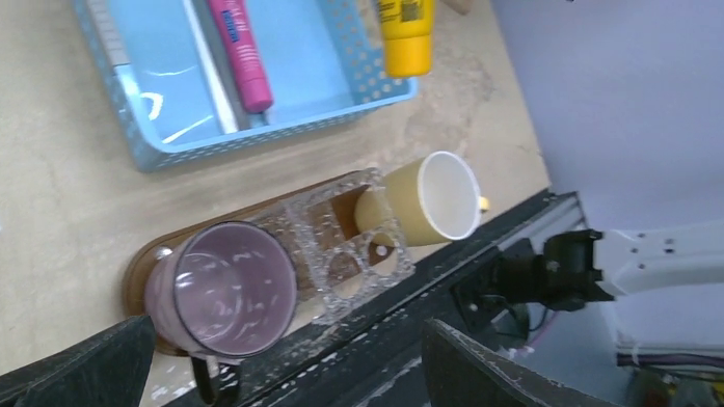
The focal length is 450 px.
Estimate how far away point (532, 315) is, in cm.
65.9
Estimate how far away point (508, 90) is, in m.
0.723
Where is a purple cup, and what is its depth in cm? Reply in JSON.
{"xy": [220, 285], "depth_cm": 36.7}
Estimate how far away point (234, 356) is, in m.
0.281
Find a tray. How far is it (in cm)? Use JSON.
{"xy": [330, 83], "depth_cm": 50.8}
